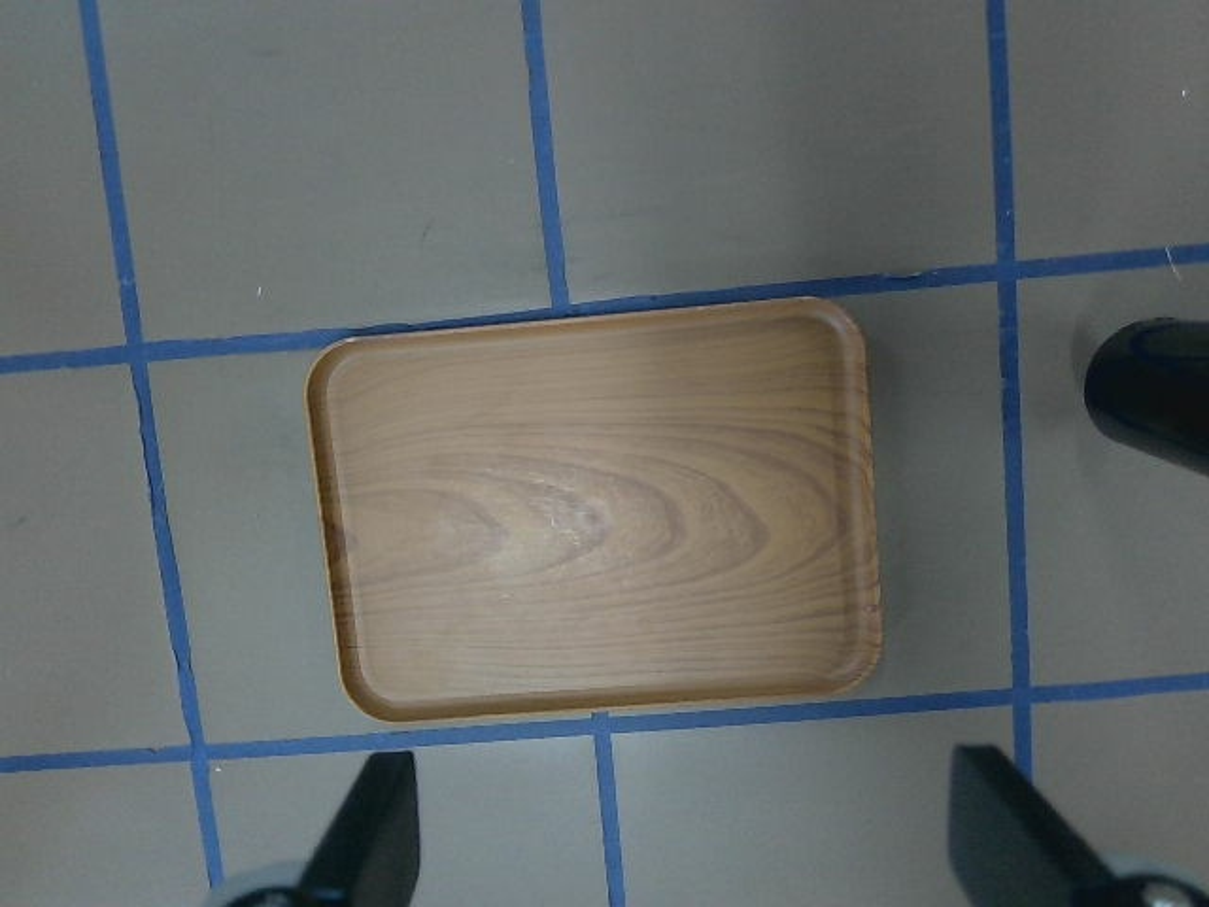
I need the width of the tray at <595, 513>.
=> 31.1 centimeters
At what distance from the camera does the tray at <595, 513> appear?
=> 49.8 centimeters
